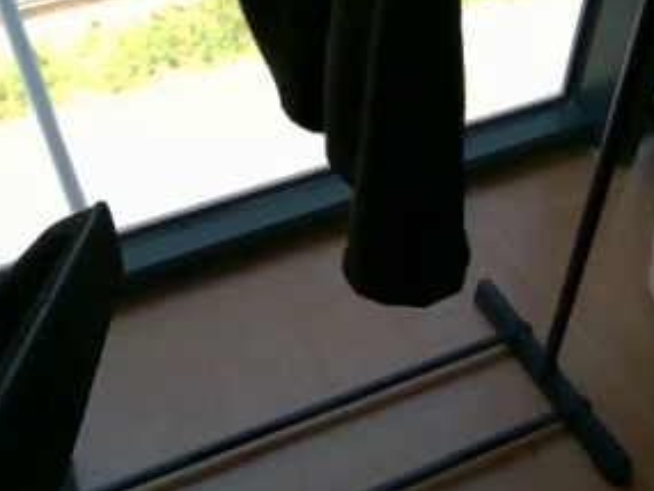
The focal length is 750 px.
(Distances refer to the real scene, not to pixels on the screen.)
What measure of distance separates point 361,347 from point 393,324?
0.257 feet

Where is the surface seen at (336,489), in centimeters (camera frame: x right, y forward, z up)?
(1.5, 120.1, -39.7)

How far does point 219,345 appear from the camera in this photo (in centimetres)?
141.6

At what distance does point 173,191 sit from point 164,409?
425mm

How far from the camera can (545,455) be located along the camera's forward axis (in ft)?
4.063

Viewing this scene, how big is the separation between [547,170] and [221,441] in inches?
39.93

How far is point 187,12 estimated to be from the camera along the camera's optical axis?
1268mm

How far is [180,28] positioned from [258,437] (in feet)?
2.313

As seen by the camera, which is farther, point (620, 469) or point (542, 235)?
point (542, 235)

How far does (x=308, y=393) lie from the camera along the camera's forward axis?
133.4 centimetres

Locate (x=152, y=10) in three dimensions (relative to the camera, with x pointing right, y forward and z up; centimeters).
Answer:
(-28.6, 124.0, 38.5)

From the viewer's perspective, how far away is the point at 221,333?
4.722 feet

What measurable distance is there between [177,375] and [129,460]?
0.181 m

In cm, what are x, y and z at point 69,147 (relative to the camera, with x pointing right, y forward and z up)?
(-45.0, 132.2, 17.0)

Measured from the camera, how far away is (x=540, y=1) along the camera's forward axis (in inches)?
59.45

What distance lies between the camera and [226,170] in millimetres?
1498

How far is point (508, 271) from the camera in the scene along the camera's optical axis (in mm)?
1545

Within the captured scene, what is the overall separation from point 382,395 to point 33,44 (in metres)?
0.821

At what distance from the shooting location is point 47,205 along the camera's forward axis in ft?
4.475
